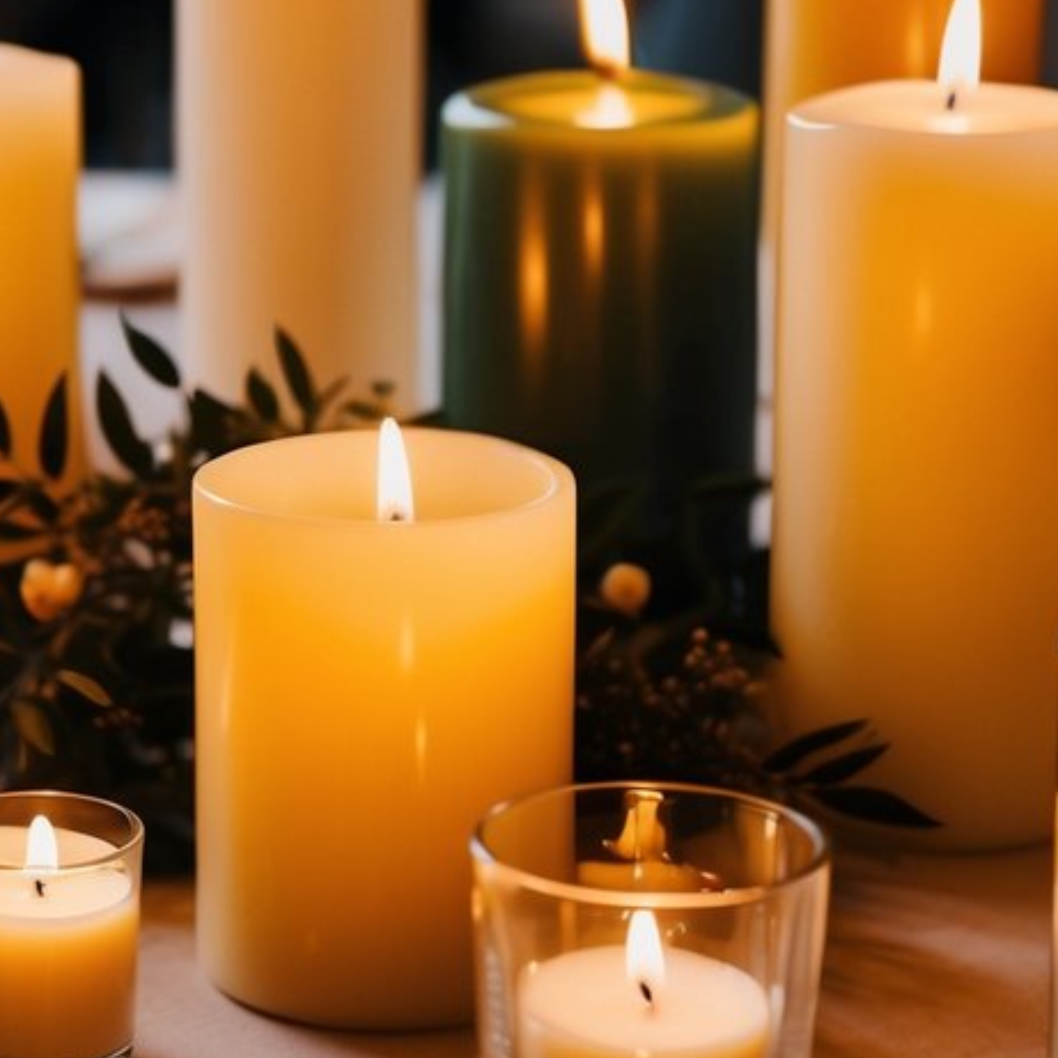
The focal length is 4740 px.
The z-distance from the camera to the lit candle at (948, 421) is 99.1 cm.
The photo places the green pillar candle at (609, 285) at a depth of 105.2 cm.
The spot at pixel (1008, 1006) appears at a camera distance of 95.0 cm.
Straight-line distance, the lit candle at (948, 421) to the green pillar candle at (609, 285): 9.5 cm.
Between the spot at pixel (531, 577) and the spot at pixel (997, 219), the distance is 13.3 cm.
The camera is separated from the spot at pixel (531, 577) by 92.8 cm.
